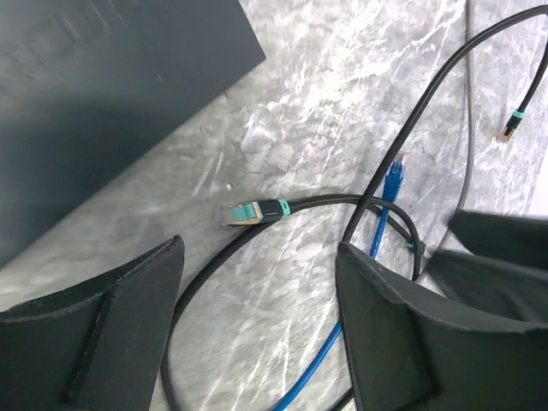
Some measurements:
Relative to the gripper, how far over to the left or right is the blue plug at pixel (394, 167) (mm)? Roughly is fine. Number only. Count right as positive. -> 102
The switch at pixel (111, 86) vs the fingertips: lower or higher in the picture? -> higher
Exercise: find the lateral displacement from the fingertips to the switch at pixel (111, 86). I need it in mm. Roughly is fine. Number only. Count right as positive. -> -58
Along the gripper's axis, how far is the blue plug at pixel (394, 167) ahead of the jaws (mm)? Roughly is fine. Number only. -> 116
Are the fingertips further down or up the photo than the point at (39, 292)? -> up
